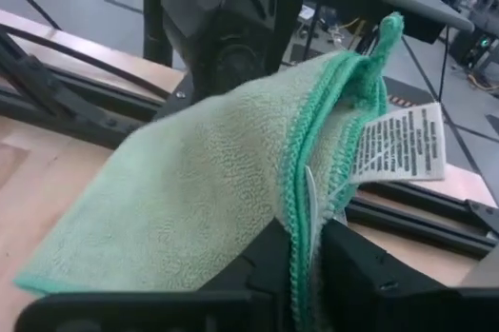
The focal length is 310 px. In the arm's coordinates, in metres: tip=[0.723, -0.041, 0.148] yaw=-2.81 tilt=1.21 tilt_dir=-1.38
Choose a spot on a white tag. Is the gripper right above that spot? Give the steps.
White tag: pixel (400, 142)
Where the gripper would land: (303, 225)
Error right in the picture ≈ 0.019 m
Error up in the picture ≈ 0.013 m
Picture right, in the arm's axes = (cos(yaw), sin(yaw)) = (cos(-2.81), sin(-2.81)) = (-0.946, -0.326)
Picture up, in the arm's axes = (-sin(yaw), cos(yaw)) = (0.326, -0.946)
Move = error right * picture right + error up * picture up = 0.019 * (-0.946, -0.326) + 0.013 * (0.326, -0.946) = (-0.014, -0.018) m
New position = tip + move = (0.723, -0.041) + (-0.014, -0.018) = (0.709, -0.059) m
Distance to move = sqrt((-0.014)^2 + (-0.018)^2) = 0.023 m
Lined up (within 0.02 m)? 0.023 >= 0.02, so no
